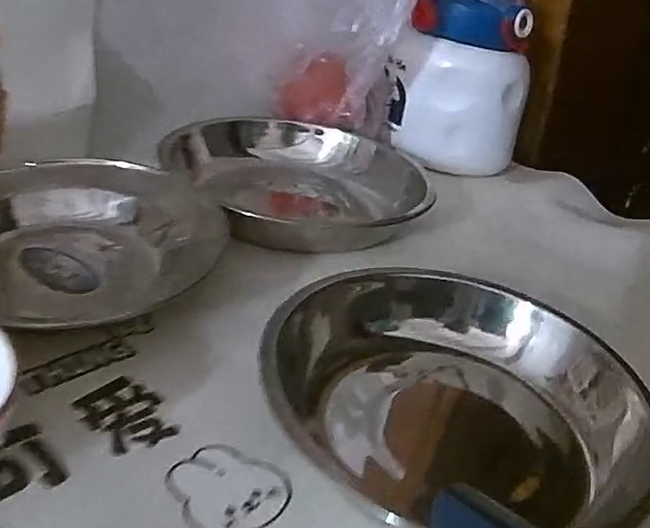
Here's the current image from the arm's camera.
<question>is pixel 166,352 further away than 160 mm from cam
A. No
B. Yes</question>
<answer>B. Yes</answer>
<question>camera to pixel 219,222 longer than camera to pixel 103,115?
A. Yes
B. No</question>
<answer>B. No</answer>
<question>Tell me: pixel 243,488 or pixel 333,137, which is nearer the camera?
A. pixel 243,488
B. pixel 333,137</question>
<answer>A. pixel 243,488</answer>
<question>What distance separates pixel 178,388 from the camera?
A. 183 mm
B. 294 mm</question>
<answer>B. 294 mm</answer>
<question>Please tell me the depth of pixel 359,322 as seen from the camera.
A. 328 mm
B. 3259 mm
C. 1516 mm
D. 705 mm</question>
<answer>A. 328 mm</answer>
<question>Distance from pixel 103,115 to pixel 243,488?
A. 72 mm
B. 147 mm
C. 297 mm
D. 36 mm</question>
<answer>C. 297 mm</answer>
